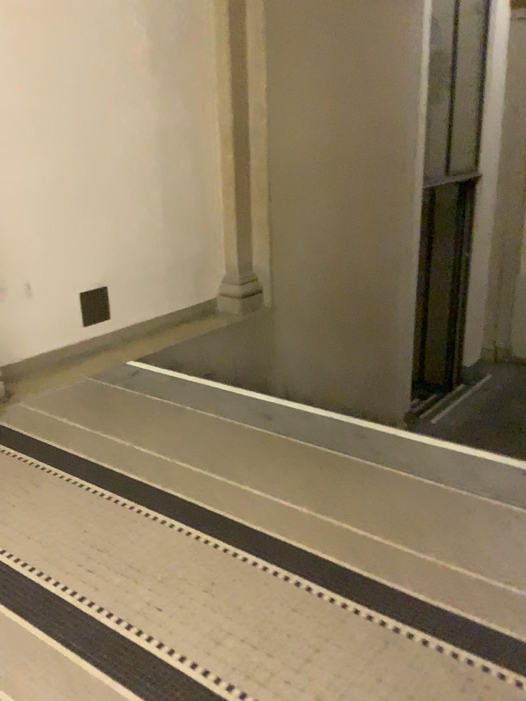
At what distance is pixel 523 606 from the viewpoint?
6.27ft

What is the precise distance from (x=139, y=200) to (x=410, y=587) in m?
3.00

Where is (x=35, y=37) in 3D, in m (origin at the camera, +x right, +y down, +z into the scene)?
(-1.15, -1.58, 3.46)

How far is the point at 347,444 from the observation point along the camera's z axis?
2895 millimetres

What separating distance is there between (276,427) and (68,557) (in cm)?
116

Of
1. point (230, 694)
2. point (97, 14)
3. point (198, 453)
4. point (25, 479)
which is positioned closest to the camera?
point (230, 694)

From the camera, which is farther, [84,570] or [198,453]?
[198,453]

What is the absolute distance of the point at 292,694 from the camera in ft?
5.34

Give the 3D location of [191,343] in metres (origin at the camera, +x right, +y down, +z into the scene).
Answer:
(-0.46, -0.05, 4.48)

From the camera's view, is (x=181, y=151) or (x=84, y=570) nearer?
(x=84, y=570)

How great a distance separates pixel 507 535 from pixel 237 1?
12.2ft

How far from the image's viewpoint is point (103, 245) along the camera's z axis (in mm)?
4066

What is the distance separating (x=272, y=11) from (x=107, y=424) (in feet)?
9.90

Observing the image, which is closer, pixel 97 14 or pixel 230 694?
pixel 230 694

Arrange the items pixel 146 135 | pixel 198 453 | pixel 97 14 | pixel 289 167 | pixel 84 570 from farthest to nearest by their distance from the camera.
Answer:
pixel 289 167 → pixel 146 135 → pixel 97 14 → pixel 198 453 → pixel 84 570

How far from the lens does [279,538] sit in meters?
2.24

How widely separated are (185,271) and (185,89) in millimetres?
1166

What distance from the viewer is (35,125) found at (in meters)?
3.55

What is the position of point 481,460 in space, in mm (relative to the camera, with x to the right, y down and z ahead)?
(853, 429, 2698)

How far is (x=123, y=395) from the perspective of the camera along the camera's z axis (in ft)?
11.3

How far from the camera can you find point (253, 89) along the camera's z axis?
4.56 metres

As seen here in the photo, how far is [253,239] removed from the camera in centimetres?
487

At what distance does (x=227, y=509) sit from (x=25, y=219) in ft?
6.75
